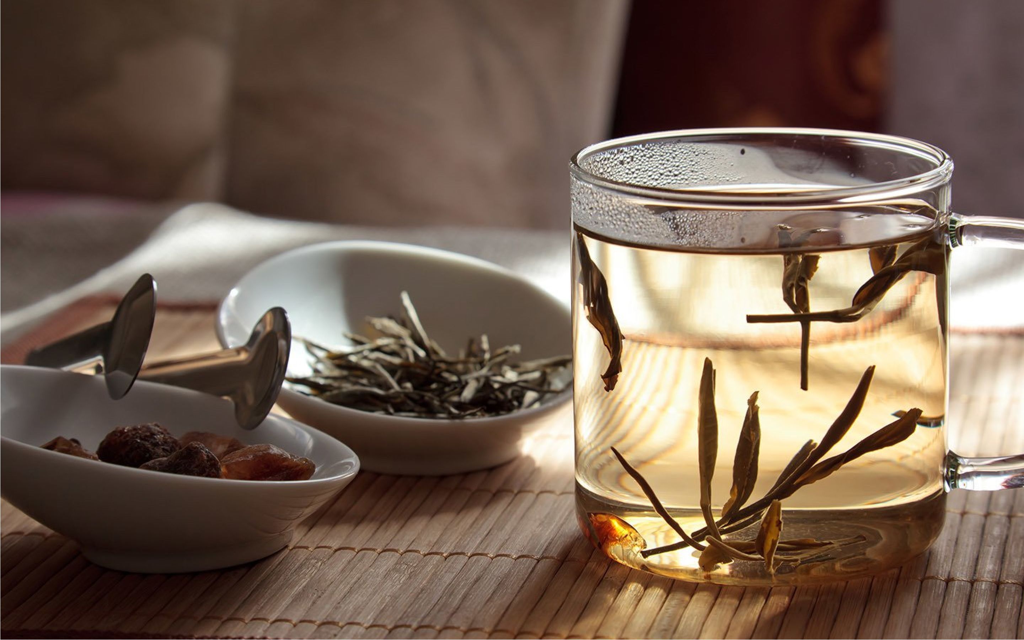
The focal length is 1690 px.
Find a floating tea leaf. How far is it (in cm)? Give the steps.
Location: (872, 288)
Opposite edges: (746, 321), (943, 253)
Span in pixels = sqrt((943 - 746)**2 + (321 - 253)**2) = 208 px
Physical span ~ 4.6 cm
Distance from the camera = focal length * physical span / span in pixels = 1690 * 4.6 / 208 = 37.4 cm
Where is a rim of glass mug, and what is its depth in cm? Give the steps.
Location: (778, 194)
Opposite edges: (569, 167), (950, 170)
Span in pixels = sqrt((950 - 569)**2 + (170 - 167)**2) = 381 px
Physical span ~ 8.3 cm
Distance from the camera = focal length * physical span / span in pixels = 1690 * 8.3 / 381 = 36.8 cm
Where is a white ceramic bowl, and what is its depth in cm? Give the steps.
Location: (444, 315)
Opposite edges: (236, 285), (571, 395)
Span in pixels = sqrt((571 - 236)**2 + (395 - 285)**2) = 353 px
Physical span ~ 10.8 cm
Distance from the camera = focal length * physical span / span in pixels = 1690 * 10.8 / 353 = 51.7 cm
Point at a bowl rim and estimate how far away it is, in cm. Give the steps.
Location: (412, 252)
Opposite edges: (236, 283), (572, 381)
Span in pixels = sqrt((572 - 236)**2 + (381 - 283)**2) = 350 px
Physical span ~ 10.8 cm
Distance from the camera = focal length * physical span / span in pixels = 1690 * 10.8 / 350 = 52.1 cm
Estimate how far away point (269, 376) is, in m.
0.429
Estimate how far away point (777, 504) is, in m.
0.366
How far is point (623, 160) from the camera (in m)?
0.407
